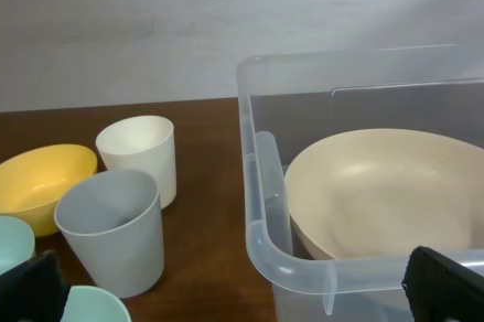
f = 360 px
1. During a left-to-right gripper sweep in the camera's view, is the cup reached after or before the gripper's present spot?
before
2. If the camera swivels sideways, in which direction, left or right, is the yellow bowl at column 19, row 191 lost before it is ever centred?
right
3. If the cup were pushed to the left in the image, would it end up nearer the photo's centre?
no
